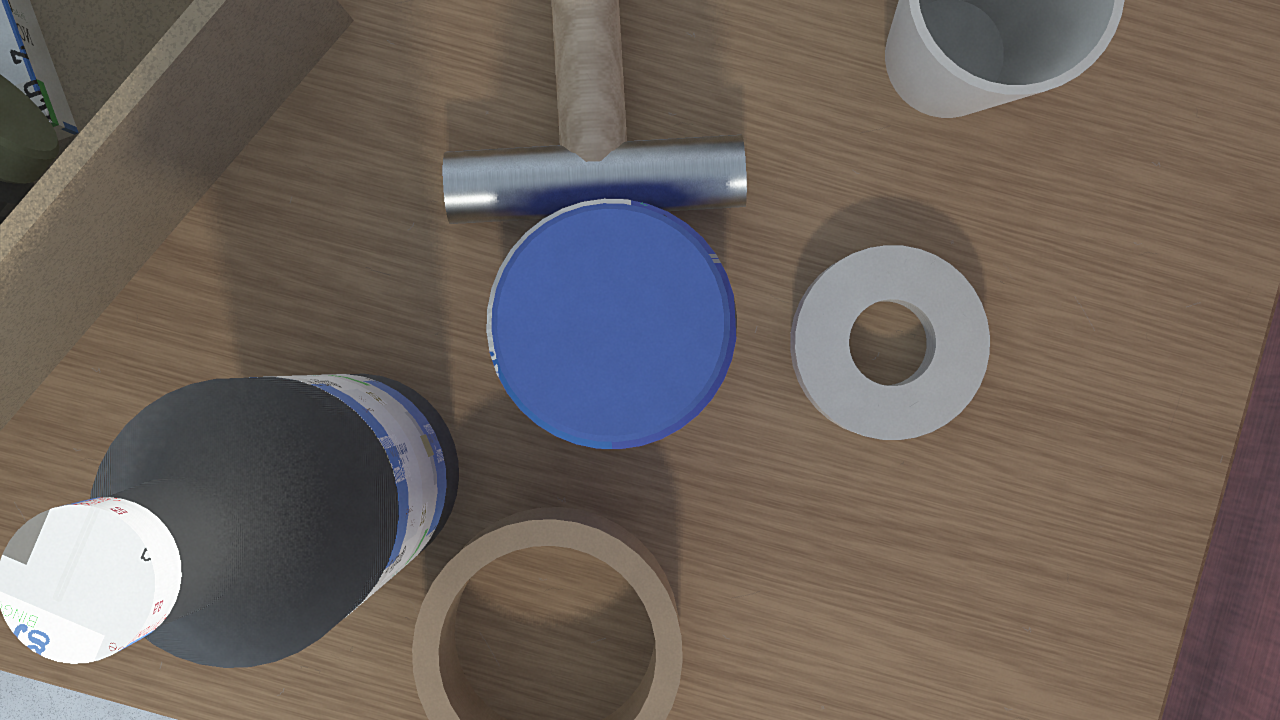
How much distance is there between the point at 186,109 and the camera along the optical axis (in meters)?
0.519

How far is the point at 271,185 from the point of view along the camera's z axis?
0.600 meters

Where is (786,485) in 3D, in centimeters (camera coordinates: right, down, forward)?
(5.6, 4.8, 60.0)

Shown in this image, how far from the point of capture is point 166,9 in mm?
597

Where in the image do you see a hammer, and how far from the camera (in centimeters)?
(592,143), 57.5 centimeters

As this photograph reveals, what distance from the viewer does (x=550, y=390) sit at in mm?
500

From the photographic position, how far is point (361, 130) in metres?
0.600

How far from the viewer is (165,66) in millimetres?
480

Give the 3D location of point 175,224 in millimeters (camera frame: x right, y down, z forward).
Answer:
(-175, -51, 597)

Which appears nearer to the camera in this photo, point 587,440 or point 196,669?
point 587,440

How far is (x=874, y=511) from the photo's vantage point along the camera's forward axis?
0.600m

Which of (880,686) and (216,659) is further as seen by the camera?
(880,686)

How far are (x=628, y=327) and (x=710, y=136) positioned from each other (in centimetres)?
11.6

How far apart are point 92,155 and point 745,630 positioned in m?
0.290

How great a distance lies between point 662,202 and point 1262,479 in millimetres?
258

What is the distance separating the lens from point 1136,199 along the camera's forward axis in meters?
0.600

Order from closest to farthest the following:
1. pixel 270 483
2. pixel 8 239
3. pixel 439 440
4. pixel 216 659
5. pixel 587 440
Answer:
pixel 270 483
pixel 216 659
pixel 8 239
pixel 587 440
pixel 439 440

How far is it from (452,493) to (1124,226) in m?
0.273
